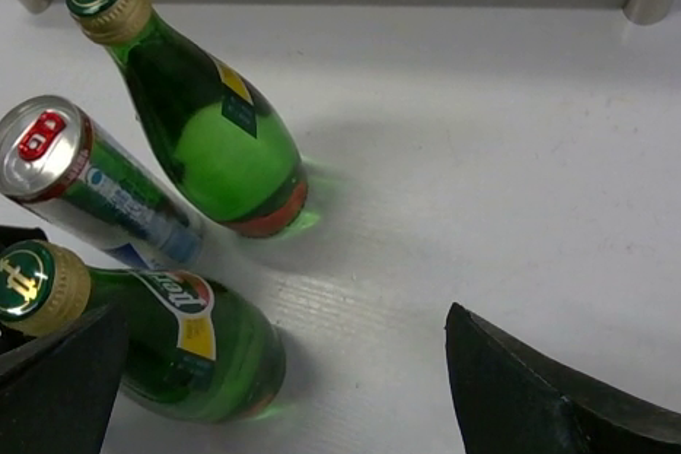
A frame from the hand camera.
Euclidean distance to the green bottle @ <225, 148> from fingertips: 14 centimeters
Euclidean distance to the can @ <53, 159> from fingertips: 16 centimeters
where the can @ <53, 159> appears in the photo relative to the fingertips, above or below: above
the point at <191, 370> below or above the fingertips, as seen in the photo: below
